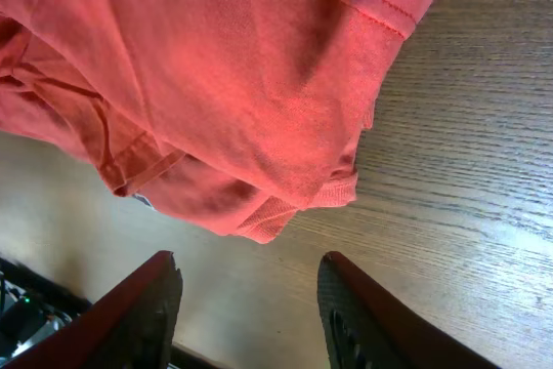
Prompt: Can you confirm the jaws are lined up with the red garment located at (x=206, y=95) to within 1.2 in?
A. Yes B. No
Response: B

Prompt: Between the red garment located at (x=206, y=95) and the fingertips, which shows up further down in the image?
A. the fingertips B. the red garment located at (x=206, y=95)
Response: A

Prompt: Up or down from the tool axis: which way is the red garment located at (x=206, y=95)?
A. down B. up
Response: B

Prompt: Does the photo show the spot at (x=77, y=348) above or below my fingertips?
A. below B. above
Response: A

